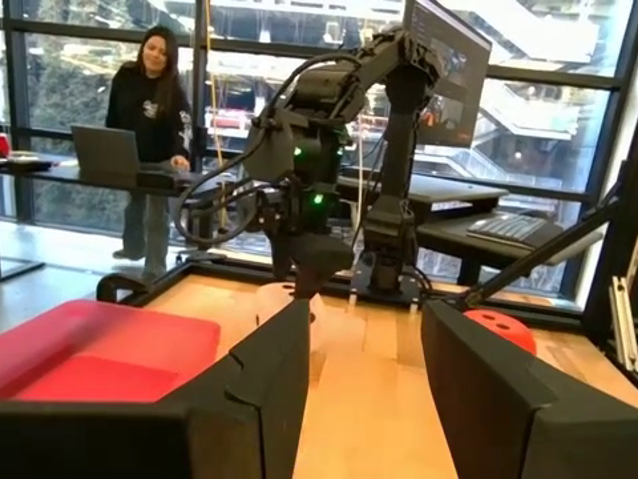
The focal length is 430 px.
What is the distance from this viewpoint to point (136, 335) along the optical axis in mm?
478

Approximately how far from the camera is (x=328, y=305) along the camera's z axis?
0.666m

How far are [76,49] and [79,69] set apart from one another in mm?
118

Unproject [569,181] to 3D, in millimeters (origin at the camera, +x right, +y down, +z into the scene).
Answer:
(1510, -348, 2564)

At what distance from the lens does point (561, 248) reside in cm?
66.8

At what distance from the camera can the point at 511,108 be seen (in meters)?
2.494

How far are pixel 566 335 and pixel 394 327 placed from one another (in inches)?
10.66

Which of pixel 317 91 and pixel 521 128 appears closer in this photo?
pixel 317 91

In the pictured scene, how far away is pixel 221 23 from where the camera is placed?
2.544 meters

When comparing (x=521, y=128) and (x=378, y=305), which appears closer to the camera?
(x=378, y=305)

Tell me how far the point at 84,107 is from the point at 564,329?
3.023 m

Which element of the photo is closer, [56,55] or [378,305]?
[378,305]

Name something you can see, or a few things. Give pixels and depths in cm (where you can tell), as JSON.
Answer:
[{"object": "laptop", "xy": [105, 157], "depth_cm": 179.1}, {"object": "person", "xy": [154, 127]}]

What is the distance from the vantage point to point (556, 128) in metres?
2.500

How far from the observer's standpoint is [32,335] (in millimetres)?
431

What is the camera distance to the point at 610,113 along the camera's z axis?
245.0 centimetres

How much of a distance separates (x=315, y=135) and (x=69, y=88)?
294.6 centimetres

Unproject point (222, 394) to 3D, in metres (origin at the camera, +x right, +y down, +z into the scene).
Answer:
(-0.014, 0.022, 0.060)
